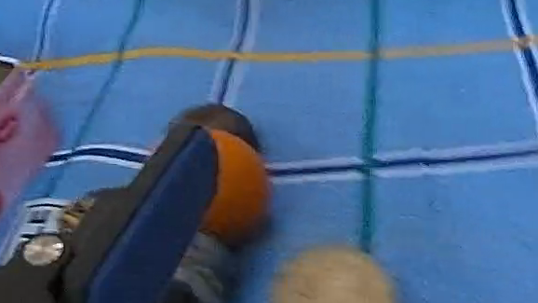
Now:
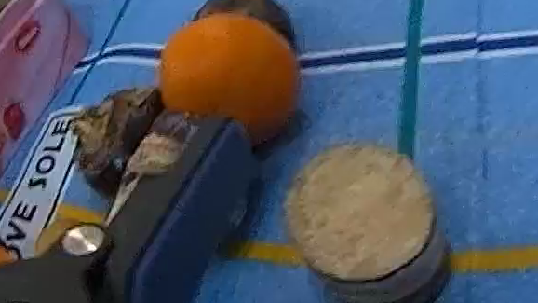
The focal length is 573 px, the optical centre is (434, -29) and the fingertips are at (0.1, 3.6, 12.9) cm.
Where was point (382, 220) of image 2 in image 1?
out of view
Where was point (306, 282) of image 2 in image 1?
out of view
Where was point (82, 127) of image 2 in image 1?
[67, 220]
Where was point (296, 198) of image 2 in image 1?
[273, 289]
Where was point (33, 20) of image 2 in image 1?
[13, 114]
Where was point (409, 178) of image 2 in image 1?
[373, 274]
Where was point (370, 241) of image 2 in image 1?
out of view
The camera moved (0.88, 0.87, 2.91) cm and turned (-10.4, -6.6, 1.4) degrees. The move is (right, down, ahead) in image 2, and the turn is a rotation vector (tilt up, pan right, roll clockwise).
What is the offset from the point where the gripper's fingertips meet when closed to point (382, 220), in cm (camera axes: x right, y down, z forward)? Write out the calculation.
Same point in image 1: out of view, so can't triangulate
Estimated depth ≈ 12.3 cm
Right of the camera ≈ -1.2 cm
Down from the camera ≈ 5.7 cm
Offset = (right, down, depth) − fingertips = (-1.2, 5.7, 12.3) − (0.1, 3.6, 12.9) = (-1.3, 2.1, -0.6) cm
If I closed now, would that point be between the fingertips? no
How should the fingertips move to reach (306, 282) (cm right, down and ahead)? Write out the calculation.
Same point in image 1: out of view, so can't triangulate
Estimated depth ≈ 14.1 cm
Right of the camera ≈ -3.6 cm
Down from the camera ≈ 8.7 cm
Offset = (right, down, depth) − fingertips = (-3.6, 8.7, 14.1) − (0.1, 3.6, 12.9) = (-3.7, 5.1, 1.2) cm
If I closed now, would that point be between the fingertips? no
